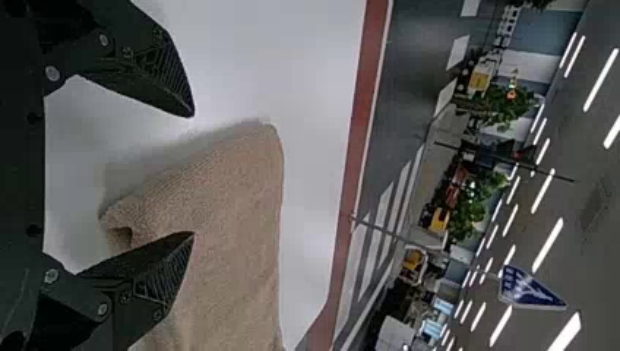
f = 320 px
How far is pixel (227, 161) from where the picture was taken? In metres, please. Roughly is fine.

about 0.27 metres

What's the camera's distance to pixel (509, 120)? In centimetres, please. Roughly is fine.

about 811 centimetres

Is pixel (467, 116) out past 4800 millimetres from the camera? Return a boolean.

true

